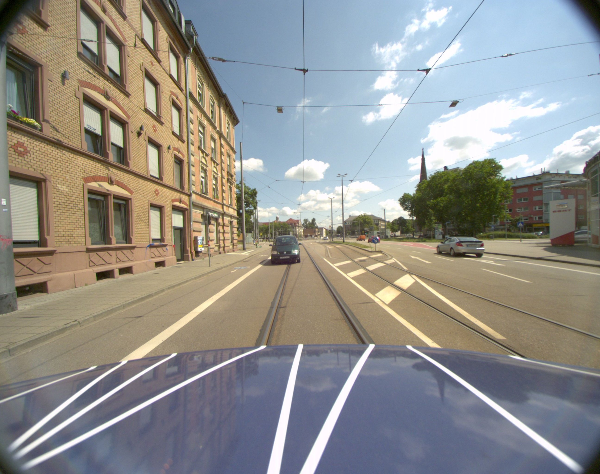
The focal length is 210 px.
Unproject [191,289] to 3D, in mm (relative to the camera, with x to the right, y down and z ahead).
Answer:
(-3869, 1753, 7397)

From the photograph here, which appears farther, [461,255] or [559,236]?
[559,236]

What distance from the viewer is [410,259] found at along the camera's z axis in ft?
44.8

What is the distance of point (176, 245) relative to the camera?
40.7ft

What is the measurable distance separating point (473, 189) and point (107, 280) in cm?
6455

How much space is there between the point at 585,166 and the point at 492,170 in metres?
37.5

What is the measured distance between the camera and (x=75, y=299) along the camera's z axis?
5937 mm

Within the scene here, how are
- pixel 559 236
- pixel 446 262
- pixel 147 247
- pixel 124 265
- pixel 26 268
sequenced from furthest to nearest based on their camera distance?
pixel 559 236
pixel 446 262
pixel 147 247
pixel 124 265
pixel 26 268

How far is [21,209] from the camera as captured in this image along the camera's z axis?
5716 mm

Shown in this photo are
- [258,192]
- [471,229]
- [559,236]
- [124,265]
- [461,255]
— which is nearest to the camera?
[124,265]

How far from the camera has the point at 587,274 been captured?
8.11 m

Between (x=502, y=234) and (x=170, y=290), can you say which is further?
(x=502, y=234)

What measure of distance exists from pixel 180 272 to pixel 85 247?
3.77 m

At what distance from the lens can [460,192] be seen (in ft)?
169

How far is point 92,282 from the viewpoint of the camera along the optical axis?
733 centimetres

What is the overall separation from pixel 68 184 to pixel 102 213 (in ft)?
10.3

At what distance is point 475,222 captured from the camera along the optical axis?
46831 mm

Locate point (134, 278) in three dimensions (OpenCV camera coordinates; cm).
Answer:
(-710, 166, 895)

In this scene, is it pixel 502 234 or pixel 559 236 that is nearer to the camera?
pixel 559 236

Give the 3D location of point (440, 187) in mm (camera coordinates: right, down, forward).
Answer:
(39142, -14487, 59371)

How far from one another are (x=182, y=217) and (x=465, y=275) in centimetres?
1534

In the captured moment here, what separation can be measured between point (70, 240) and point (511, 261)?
2024 centimetres

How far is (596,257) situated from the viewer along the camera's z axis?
1189 cm
